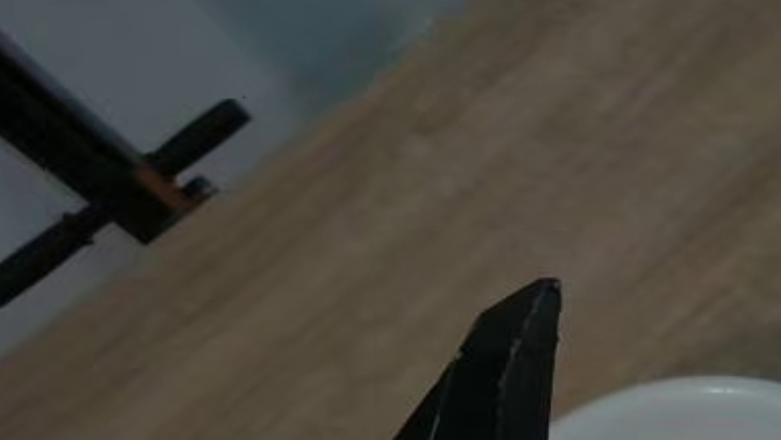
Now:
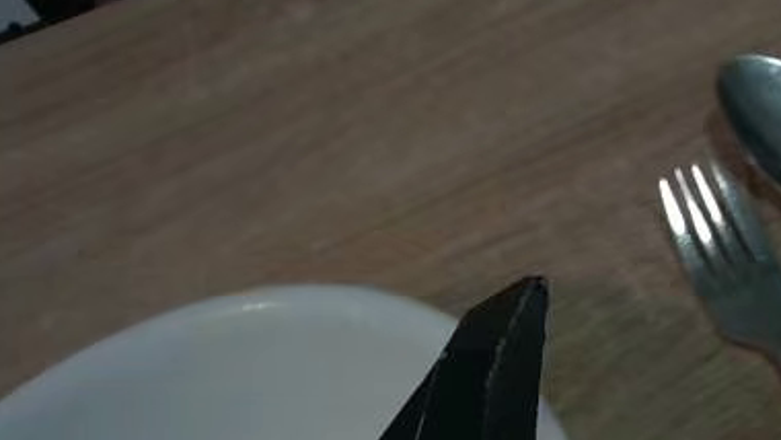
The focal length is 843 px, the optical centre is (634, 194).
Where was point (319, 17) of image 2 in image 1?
[438, 150]
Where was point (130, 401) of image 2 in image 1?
out of view
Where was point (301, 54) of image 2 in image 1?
[440, 187]
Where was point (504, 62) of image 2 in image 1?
[631, 152]
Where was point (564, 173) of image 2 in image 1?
[733, 236]
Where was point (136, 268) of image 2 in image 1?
[391, 412]
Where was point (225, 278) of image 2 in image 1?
hidden
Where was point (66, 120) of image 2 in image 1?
[249, 299]
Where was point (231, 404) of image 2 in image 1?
out of view
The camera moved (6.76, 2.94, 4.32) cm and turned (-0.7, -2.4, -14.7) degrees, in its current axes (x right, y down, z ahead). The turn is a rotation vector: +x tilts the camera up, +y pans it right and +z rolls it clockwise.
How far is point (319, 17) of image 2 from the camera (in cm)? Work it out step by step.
In image 1: (438, 150)
Lens distortion: small
Corrected for the turn = (438, 150) rotated by (0.7, 2.4, 14.7) degrees = (493, 97)
Shift in x = 493 - 319 = 174 px
Pixels from centre = 493 - 634 = -141 px
Depth = (focal length * move right - pixels from centre * move ahead) / shift = (843 * 6.76 - (-141) * 4.32) / 174 = (5698.68 - (-609.12)) / 174 = 6307.8 / 174 = 36.3 cm
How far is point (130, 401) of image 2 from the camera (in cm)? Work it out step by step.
In image 1: out of view, so can't triangulate
Estimated depth ≈ 18.0 cm
